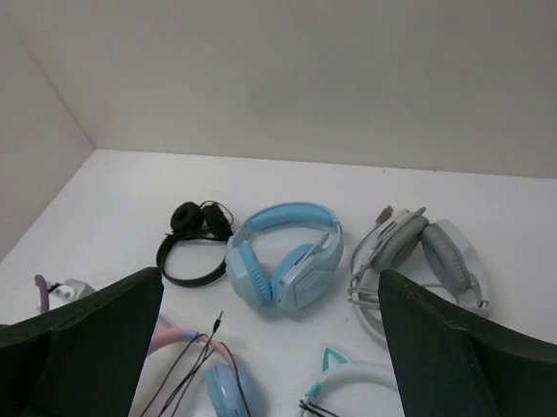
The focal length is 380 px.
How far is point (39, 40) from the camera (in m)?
0.773
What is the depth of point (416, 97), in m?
0.642
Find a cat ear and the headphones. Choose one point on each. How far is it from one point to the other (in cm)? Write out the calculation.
Cat ear: at (333, 358), depth ≈ 53.4 cm
Headphones: at (304, 274), depth ≈ 56.0 cm
Offset across the image ≈ 12.3 cm
Depth offset = 56.0 - 53.4 = 2.6 cm
Straight-line distance = √(offset across the image² + depth offset²) = √(12.3² + 2.6²) = 12.6 cm
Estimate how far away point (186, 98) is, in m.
0.786
